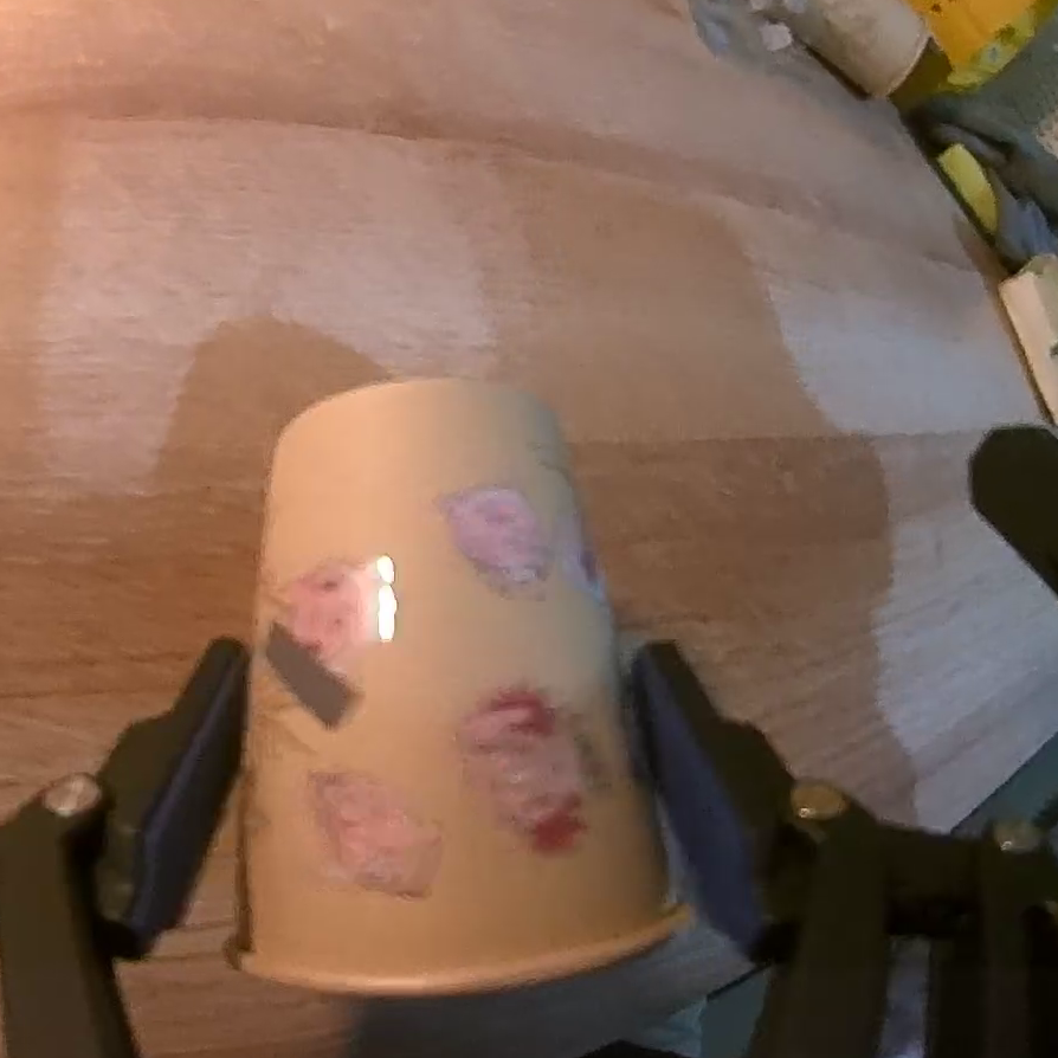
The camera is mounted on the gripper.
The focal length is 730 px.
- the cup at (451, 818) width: 5.2 centimeters
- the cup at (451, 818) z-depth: 7.5 centimeters
